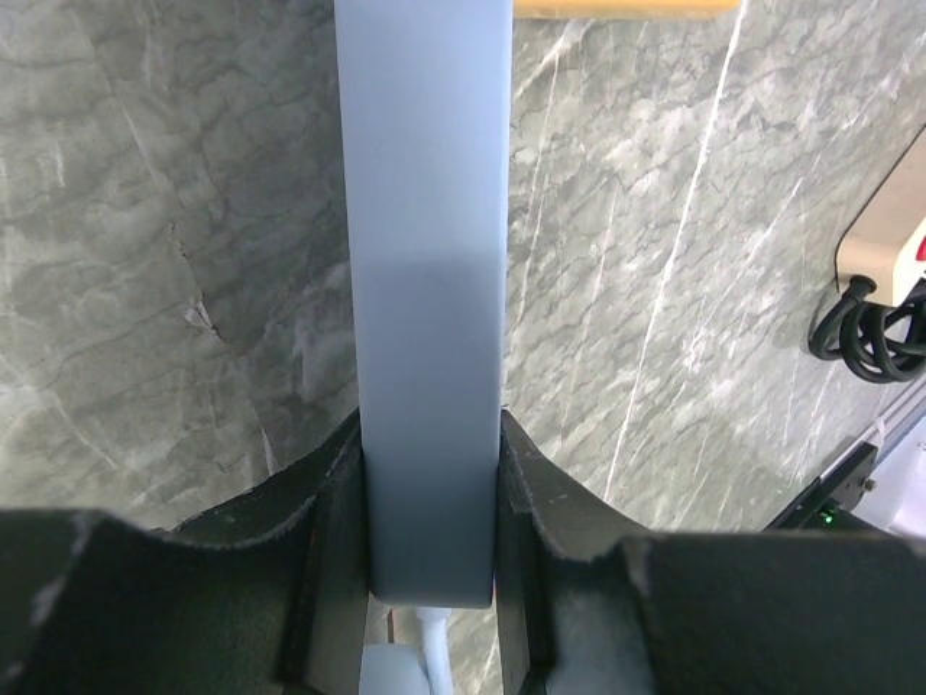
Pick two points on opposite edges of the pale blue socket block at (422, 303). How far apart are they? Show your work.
Physical span ≈ 2.6 cm
Edges: (353, 303), (504, 303)
Span in pixels = 504 − 353 = 151 px
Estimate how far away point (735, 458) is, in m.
0.328
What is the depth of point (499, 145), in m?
0.089
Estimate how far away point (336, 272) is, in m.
0.138
